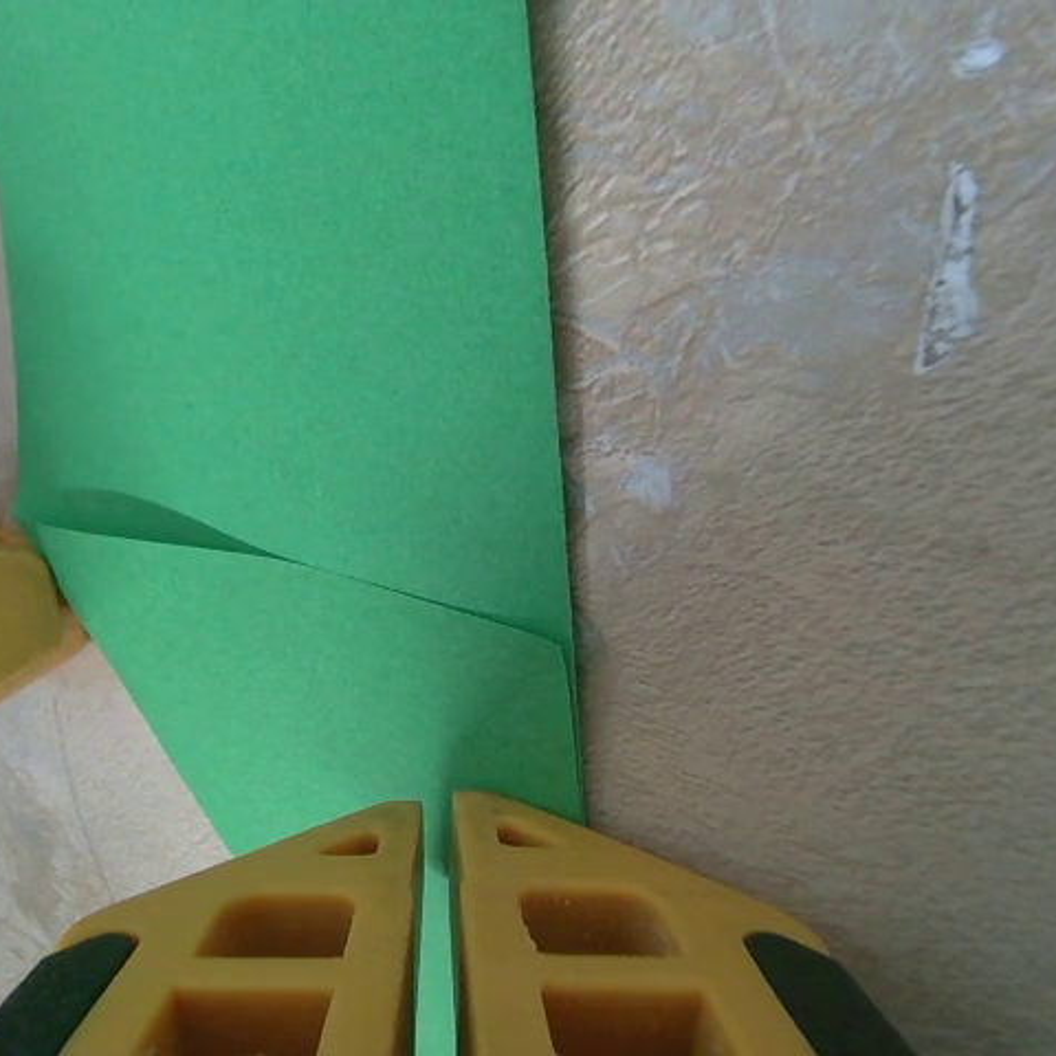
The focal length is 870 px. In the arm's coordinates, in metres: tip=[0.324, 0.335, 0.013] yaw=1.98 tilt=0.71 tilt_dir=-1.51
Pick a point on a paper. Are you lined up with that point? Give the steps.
Paper: pixel (293, 500)
Where the gripper would land, going straight down: (455, 826)
Offset right in the picture ≈ -0.021 m
Offset up in the picture ≈ 0.034 m
Picture right, in the arm's axes = (cos(yaw), sin(yaw)) = (cos(1.98), sin(1.98)) = (-0.398, 0.917)
Picture up, in the arm's axes = (-sin(yaw), cos(yaw)) = (-0.917, -0.398)
Move = offset right × picture right + offset up × picture up = -0.021 × (-0.398, 0.917) + 0.034 × (-0.917, -0.398) = (-0.023, -0.033) m
Goal = tip + move = (0.324, 0.335) + (-0.023, -0.033) = (0.301, 0.302) m
Length of the move = √((-0.023)² + (-0.033)²) = 0.040 m
Lined up (within 0.02 m)? 0.040 ≥ 0.02, so no
